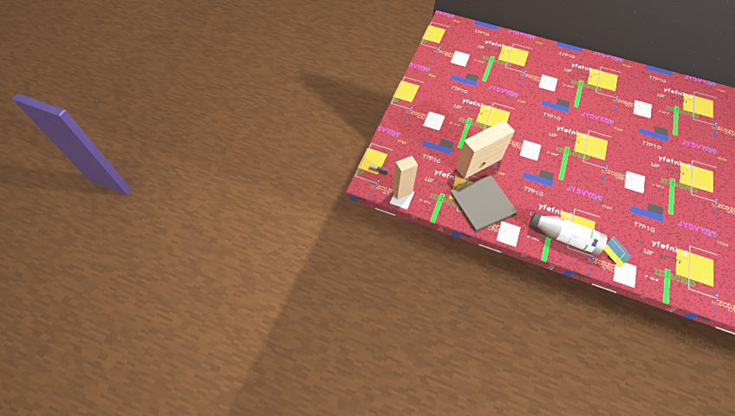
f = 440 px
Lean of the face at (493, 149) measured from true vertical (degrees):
0
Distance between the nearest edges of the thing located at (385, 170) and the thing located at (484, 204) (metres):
0.148
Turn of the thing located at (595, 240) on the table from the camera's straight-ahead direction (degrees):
66
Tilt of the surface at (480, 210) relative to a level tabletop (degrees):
0
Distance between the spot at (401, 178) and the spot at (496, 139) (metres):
0.221
